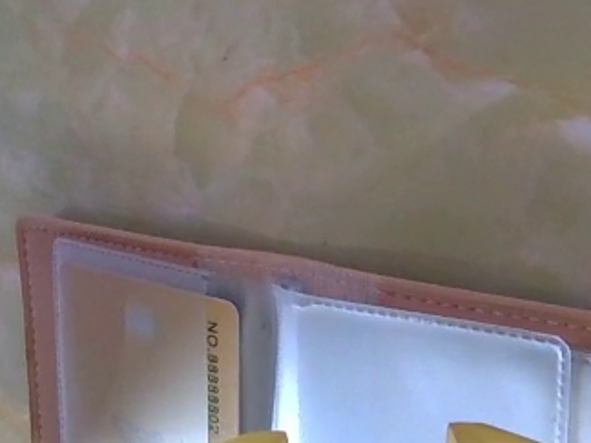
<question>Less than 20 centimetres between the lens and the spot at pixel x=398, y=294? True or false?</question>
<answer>true</answer>
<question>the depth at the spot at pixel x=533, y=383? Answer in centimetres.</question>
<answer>It's 11.6 centimetres away.</answer>
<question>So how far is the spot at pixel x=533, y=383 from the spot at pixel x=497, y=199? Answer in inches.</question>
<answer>roughly 1.2 inches</answer>
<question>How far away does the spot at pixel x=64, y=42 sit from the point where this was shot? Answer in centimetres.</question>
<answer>It's 17.4 centimetres away.</answer>
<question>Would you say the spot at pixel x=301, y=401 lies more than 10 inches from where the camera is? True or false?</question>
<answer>false</answer>
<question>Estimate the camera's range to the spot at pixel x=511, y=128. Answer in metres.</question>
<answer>Estimated at 0.117 metres.</answer>
